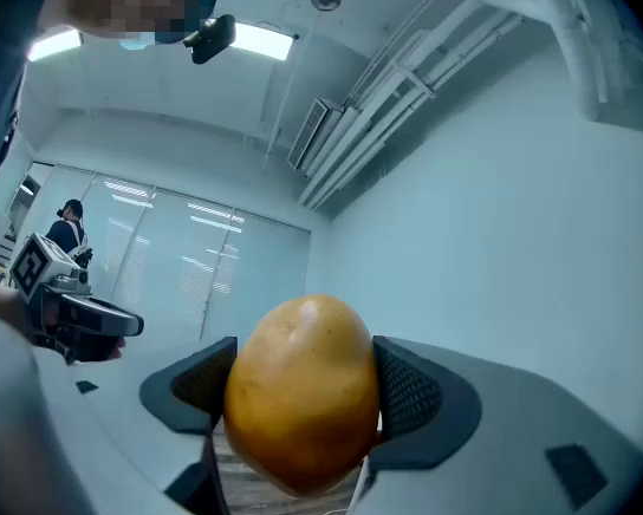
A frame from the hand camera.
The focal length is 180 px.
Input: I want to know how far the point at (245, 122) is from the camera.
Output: ~2109 mm
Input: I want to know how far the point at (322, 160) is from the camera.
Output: ~1996 mm
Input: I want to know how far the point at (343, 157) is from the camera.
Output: ~1939 mm
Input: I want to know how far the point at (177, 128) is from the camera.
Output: ~2094 mm
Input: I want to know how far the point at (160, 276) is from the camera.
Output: ~1651 mm
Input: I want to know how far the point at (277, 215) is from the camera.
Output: ~2532 mm
